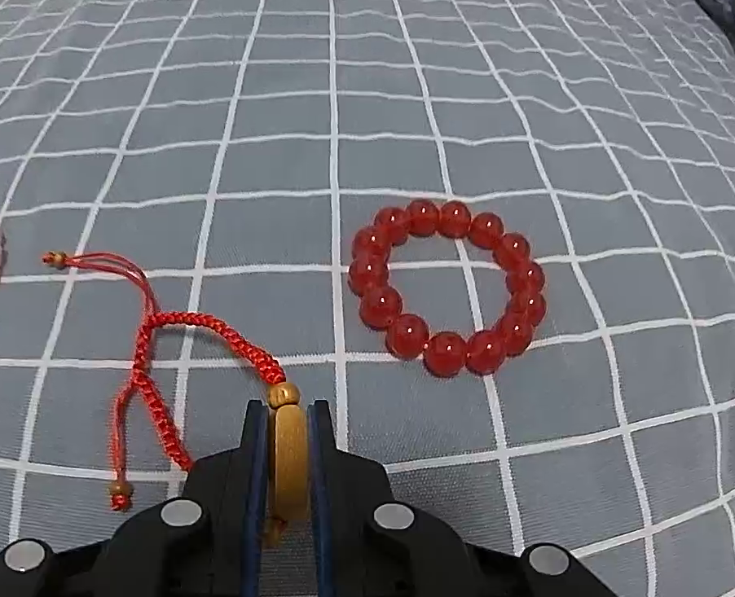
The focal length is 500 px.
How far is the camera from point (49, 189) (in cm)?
18.5

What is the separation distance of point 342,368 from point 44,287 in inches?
4.48

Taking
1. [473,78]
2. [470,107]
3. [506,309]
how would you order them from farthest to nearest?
[473,78] > [470,107] > [506,309]

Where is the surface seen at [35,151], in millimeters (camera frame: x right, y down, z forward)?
(-160, -73, 199)

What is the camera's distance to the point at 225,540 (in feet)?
0.223

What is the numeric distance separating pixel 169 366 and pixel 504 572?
119 millimetres

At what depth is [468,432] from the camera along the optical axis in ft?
0.490

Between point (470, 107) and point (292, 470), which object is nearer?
point (292, 470)

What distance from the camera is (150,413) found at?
5.42 inches

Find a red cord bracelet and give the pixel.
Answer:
[191,334]

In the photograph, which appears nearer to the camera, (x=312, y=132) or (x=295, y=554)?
(x=295, y=554)

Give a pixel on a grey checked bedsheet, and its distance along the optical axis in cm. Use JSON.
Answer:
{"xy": [361, 7], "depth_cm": 31.1}

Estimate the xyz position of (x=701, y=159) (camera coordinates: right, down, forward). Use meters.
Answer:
(0.214, -0.084, 0.255)

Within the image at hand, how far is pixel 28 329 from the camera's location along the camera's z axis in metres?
0.147

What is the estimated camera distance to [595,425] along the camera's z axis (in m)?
0.154

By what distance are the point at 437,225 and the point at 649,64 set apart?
29.0 centimetres

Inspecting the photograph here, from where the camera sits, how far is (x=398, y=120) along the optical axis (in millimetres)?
232

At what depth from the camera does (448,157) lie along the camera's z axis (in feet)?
0.721
